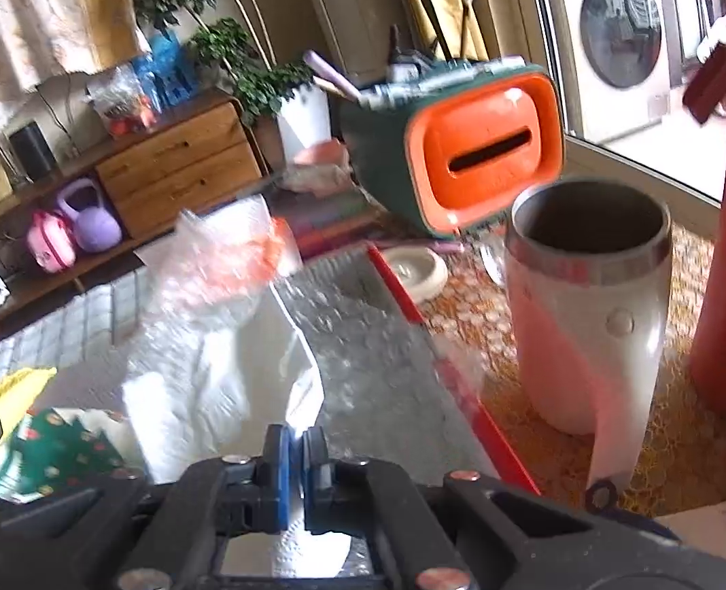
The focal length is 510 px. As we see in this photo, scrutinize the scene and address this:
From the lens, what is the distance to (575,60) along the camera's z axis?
4.914 ft

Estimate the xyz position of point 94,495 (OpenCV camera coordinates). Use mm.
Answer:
(-47, 35, 75)

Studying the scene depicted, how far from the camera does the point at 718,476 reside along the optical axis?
8.92 inches

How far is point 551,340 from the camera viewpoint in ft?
0.730

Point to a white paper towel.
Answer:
[225,391]

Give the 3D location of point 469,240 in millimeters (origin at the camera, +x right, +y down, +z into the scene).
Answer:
(102, -52, 473)

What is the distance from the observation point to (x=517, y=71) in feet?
1.376

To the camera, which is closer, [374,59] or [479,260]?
[479,260]

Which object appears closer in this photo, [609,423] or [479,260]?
[609,423]

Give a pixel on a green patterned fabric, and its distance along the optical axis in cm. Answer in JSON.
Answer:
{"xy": [61, 454], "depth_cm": 23.9}

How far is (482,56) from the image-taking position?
143.6cm

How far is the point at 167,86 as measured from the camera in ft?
5.521

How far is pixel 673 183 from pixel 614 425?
128.0cm

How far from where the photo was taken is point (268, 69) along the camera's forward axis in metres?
1.588

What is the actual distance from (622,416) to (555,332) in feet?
0.159

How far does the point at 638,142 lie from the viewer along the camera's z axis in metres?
1.671

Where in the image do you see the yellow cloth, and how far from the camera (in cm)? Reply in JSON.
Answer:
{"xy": [13, 391], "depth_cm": 18.9}

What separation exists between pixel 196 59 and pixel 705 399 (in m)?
1.842

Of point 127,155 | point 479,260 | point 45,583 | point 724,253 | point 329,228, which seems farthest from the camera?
point 127,155

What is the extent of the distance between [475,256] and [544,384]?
21.2cm
